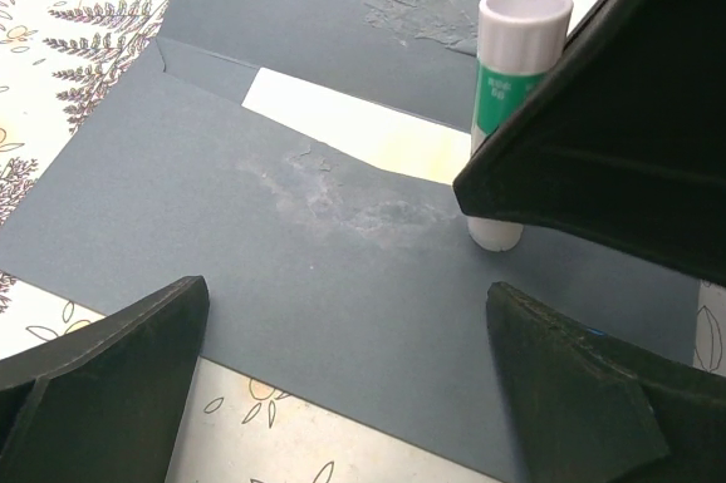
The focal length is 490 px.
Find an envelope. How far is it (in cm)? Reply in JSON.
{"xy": [253, 166], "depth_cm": 17.4}
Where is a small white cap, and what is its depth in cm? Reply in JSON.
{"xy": [524, 20], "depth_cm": 10.2}
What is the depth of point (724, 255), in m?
0.09
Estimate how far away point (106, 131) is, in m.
0.18
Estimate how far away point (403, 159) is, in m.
0.17
